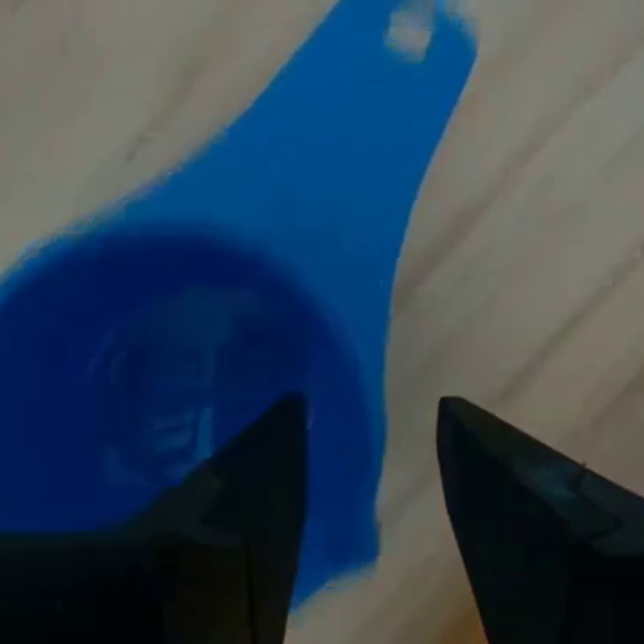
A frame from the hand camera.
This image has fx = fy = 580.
### For the blue measuring cup, what's the left/right correction for the gripper, in inches?
1.7 left

### How far forward along the tool axis does the blue measuring cup sit relative to the gripper's fingertips, in inches? Digits only.
1.5

